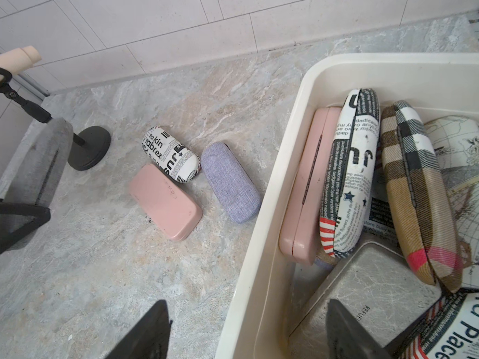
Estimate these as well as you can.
- From this photo, how wide is the pink case located at (168, 205)?
- approximately 69 mm
- length the plaid case located at (421, 212) please
- approximately 145 mm
- Estimate the camera's range to the plaid case located at (421, 212).
- approximately 170 mm
- camera to the pink case located at (168, 205) distance pls
- approximately 409 mm
